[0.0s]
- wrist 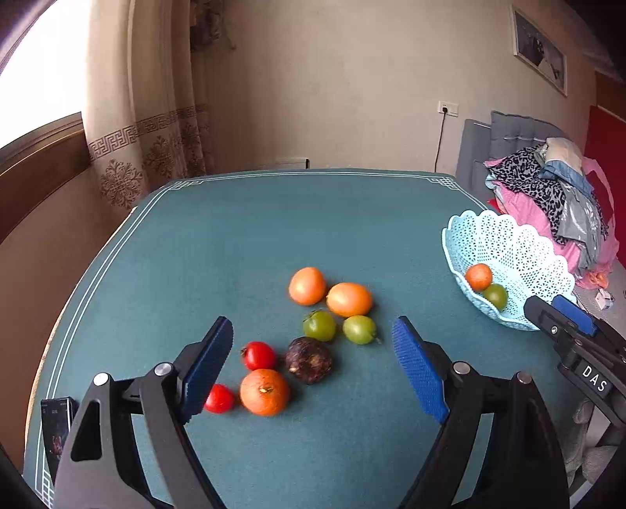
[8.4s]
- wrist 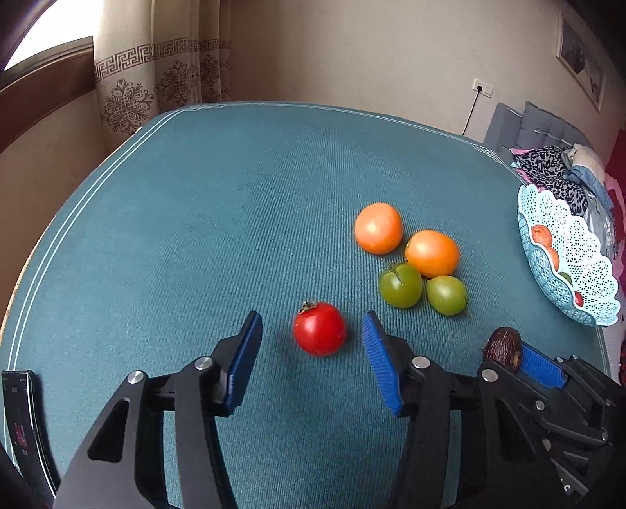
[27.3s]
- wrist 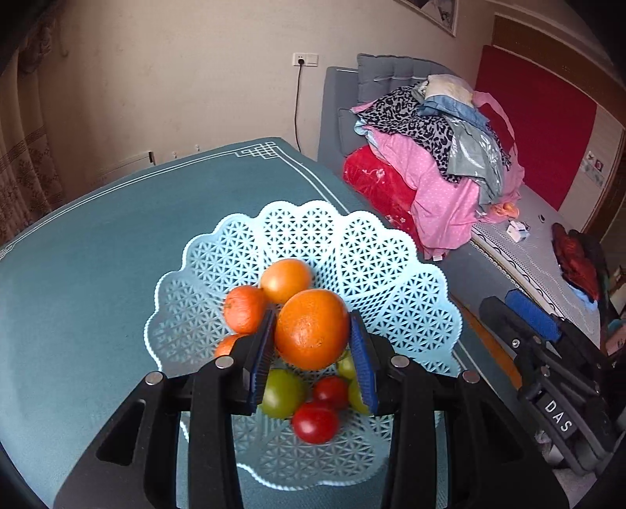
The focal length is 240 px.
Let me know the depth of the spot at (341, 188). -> ~35 centimeters
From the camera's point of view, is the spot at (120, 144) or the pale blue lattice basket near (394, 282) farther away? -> the spot at (120, 144)
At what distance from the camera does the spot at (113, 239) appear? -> ~24 centimeters
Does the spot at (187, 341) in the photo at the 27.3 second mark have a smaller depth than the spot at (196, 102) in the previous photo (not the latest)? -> yep
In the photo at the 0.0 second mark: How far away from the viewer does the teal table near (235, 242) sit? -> ~33 centimeters
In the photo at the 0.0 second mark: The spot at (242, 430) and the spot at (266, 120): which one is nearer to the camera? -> the spot at (242, 430)
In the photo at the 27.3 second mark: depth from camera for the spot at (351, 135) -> ~138 centimeters
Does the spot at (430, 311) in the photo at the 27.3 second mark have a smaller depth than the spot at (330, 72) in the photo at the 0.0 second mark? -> yep
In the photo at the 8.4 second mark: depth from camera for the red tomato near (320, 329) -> ~12 centimeters
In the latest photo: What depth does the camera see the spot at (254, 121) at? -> ~128 centimeters
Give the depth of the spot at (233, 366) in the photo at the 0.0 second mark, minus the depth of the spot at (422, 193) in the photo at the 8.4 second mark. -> -5 centimeters
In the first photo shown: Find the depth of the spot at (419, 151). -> ~143 centimeters
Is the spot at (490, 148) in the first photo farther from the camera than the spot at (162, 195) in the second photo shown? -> yep
